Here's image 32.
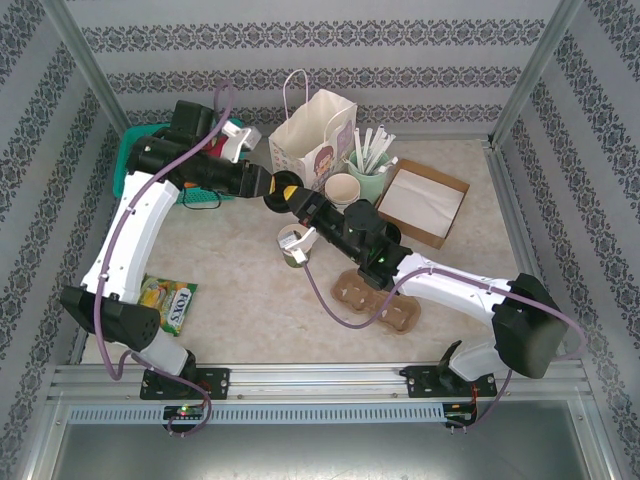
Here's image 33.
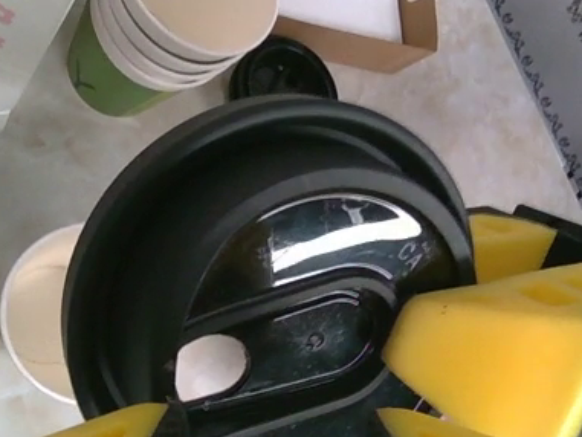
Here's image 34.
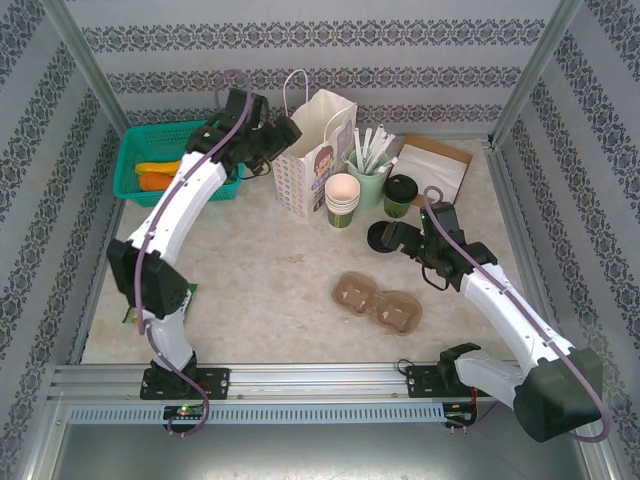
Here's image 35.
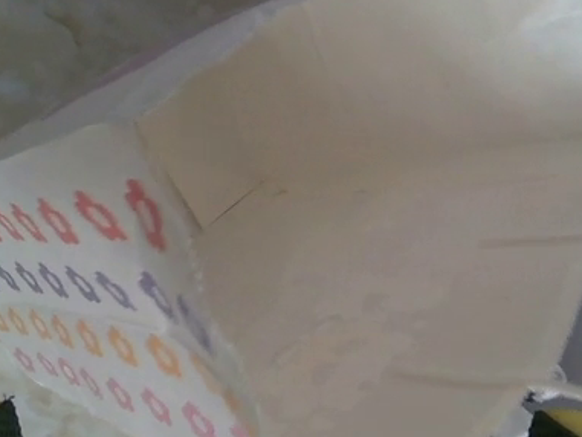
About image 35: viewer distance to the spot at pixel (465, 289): 22 cm
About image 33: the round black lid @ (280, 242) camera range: 10 cm
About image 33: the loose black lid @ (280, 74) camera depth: 48 cm
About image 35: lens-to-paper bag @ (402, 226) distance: 28 cm
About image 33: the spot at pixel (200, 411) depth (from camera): 10 cm
